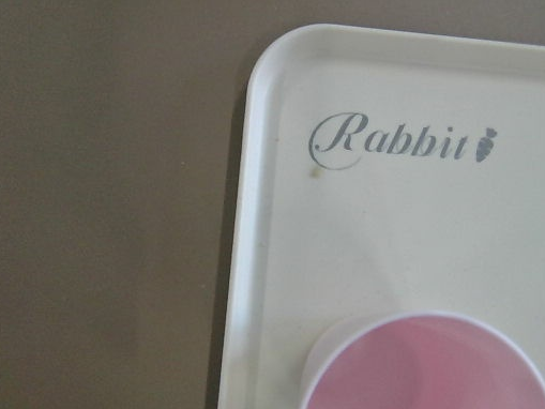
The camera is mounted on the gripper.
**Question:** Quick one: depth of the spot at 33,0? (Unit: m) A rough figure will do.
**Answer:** Estimated at 0.23 meters.

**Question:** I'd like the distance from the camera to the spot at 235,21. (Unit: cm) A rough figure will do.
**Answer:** Approximately 23 centimeters.

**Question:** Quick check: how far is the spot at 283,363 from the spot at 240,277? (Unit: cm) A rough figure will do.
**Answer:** About 4 centimeters apart.

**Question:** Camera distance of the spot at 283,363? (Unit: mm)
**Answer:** Around 218 millimeters.

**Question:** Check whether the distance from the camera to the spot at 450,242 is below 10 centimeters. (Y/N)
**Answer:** N.

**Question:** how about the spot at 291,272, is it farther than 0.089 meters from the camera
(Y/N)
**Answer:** Y.

